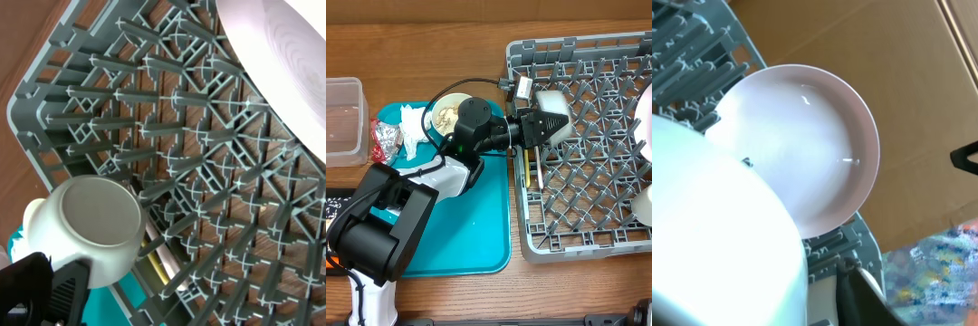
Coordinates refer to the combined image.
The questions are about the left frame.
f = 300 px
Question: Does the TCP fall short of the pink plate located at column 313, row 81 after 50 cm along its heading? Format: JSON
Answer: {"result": false}

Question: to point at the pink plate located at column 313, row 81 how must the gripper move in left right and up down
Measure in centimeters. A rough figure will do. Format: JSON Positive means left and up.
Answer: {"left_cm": -12, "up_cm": 3}

